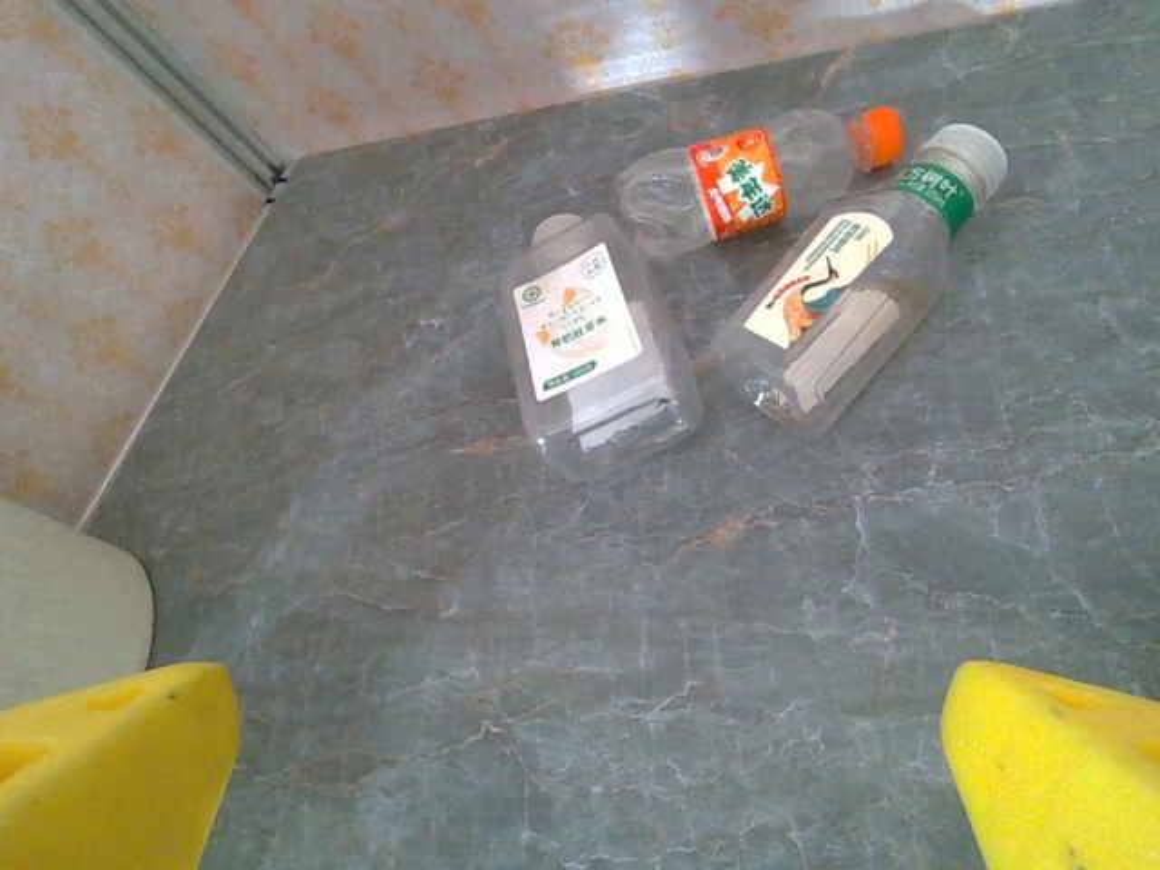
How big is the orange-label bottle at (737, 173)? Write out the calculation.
Actual size ≈ 5.1 cm
Endpoints: (725, 136), (756, 227)
Apparent size = √((756 − 725)² + (227 − 136)²) = 96 px
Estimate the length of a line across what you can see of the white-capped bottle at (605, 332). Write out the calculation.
Actual size ≈ 8.7 cm
Endpoints: (513, 371), (666, 308)
Apparent size = √((666 − 513)² + (371 − 308)²) = 165 px
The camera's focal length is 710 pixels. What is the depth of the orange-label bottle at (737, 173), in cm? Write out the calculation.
Distance = focal length × actual size ÷ apparent size = 710 × 5.1 ÷ 96 = 37.7 cm
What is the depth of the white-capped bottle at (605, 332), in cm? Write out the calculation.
Distance = focal length × actual size ÷ apparent size = 710 × 8.7 ÷ 165 = 37.4 cm
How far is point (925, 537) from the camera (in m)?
0.30
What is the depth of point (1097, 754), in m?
0.07
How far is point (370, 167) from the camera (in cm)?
66.5
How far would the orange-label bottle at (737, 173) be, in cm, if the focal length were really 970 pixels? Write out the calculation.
Distance = focal length × actual size ÷ apparent size = 970 × 5.1 ÷ 96 = 51.5 cm
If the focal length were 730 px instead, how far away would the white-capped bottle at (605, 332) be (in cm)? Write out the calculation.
Distance = focal length × actual size ÷ apparent size = 730 × 8.7 ÷ 165 = 38.5 cm
